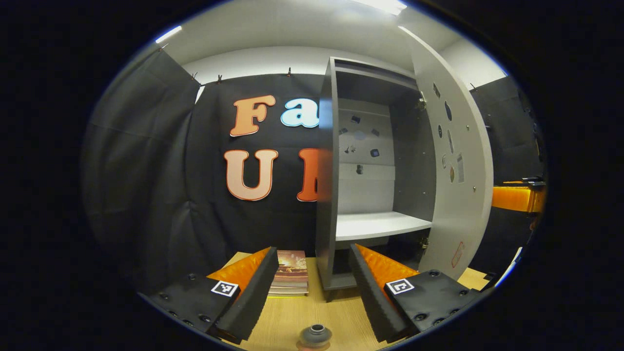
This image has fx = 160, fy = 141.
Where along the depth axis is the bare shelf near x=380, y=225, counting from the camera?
457 mm.
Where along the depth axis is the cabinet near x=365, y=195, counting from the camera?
674 mm.
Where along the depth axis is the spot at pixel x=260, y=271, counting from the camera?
97 mm.
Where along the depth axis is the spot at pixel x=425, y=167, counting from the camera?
469 mm.
